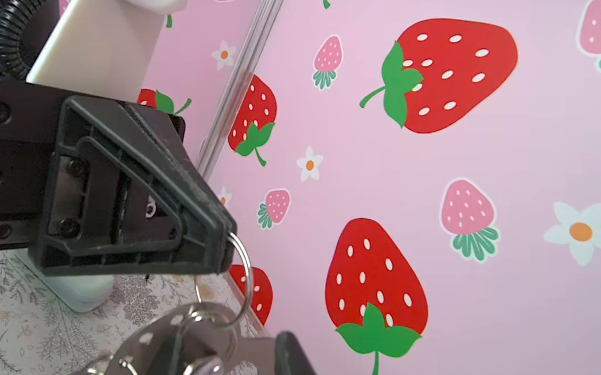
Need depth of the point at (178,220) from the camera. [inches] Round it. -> The range from the camera to the point at (178,220) is 5 inches.
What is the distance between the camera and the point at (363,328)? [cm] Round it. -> In camera coordinates, the point at (363,328) has a depth of 64 centimetres.
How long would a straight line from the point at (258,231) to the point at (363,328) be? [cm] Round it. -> As the crow flies, the point at (258,231) to the point at (363,328) is 27 centimetres.
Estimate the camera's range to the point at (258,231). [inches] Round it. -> From the lens, the point at (258,231) is about 32 inches away.
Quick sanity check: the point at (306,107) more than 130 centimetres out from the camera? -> no
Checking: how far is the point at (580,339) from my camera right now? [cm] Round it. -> Relative to the camera, the point at (580,339) sits at a depth of 48 centimetres.
